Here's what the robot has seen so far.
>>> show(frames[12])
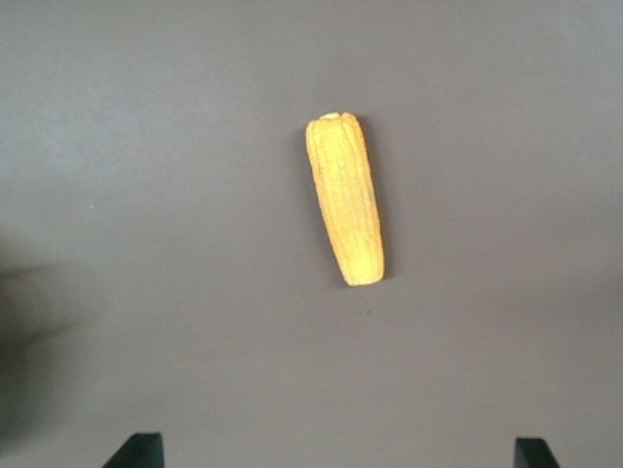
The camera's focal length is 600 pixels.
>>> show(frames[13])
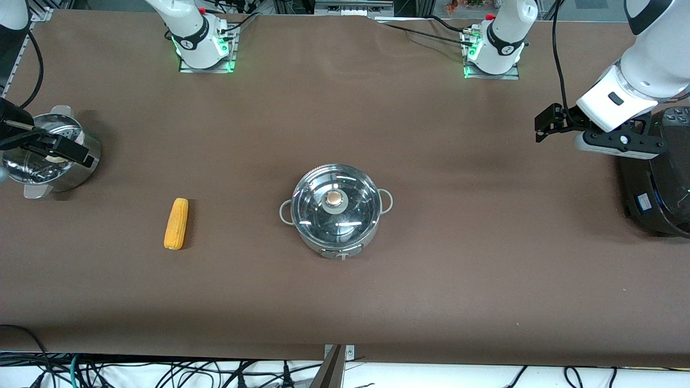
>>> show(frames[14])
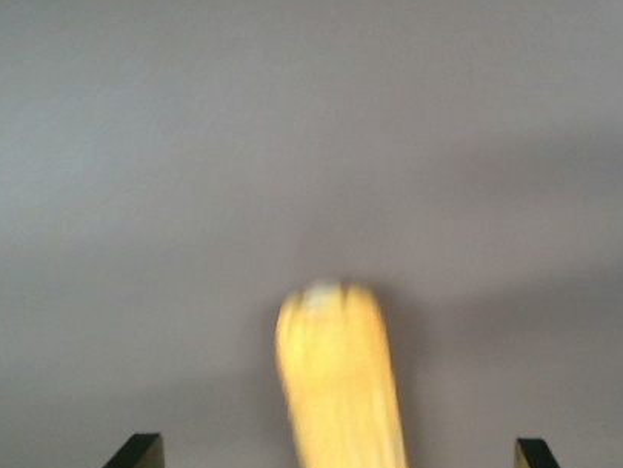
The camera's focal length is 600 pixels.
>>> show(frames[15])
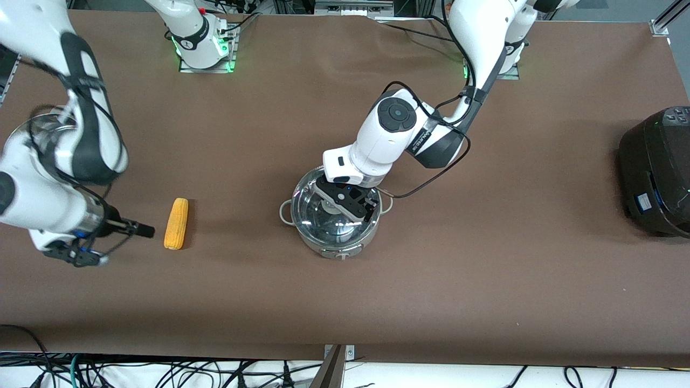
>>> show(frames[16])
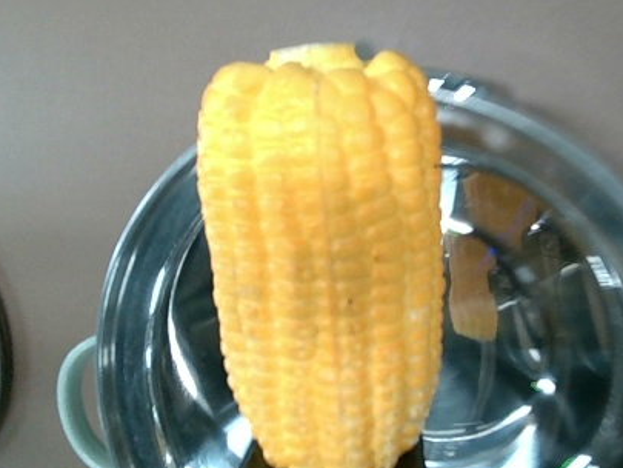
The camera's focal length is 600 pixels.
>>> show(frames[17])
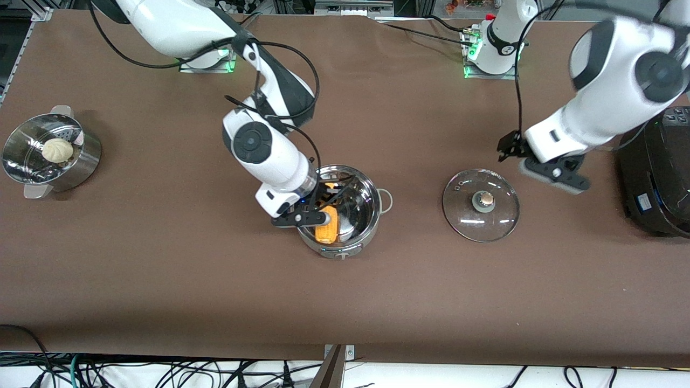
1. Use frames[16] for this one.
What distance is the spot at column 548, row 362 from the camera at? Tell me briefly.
10.3 inches or so.
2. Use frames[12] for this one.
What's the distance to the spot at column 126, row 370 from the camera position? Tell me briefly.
24.4 inches or so.
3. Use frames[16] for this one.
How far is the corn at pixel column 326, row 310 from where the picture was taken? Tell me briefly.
4.5 inches, roughly.
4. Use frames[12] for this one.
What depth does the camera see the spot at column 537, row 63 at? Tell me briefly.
20.4 inches, roughly.
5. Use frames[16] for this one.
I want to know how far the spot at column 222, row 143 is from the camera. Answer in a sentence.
I'd estimate 4.4 inches.
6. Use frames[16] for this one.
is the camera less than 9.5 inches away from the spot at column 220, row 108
yes
